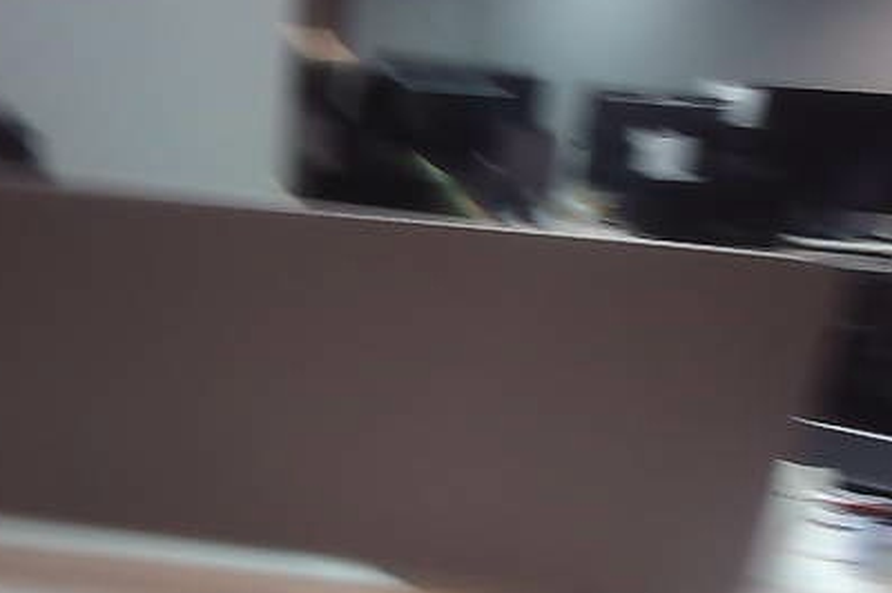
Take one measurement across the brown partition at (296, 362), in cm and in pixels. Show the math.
Physical span ≈ 31.2 cm
Endpoints: (279, 549), (311, 212)
Span in pixels = √((311 - 279)² + (549 - 212)²) = 339 px
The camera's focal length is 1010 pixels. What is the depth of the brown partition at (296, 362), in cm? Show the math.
Depth = focal length × physical span / span in pixels = 1010 × 31.2 / 339 = 93.0 cm
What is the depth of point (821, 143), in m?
3.334
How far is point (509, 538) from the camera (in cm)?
91.5
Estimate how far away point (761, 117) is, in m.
3.309
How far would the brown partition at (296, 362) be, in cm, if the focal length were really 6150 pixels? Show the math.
Depth = focal length × physical span / span in pixels = 6150 × 31.2 / 339 = 566.0 cm
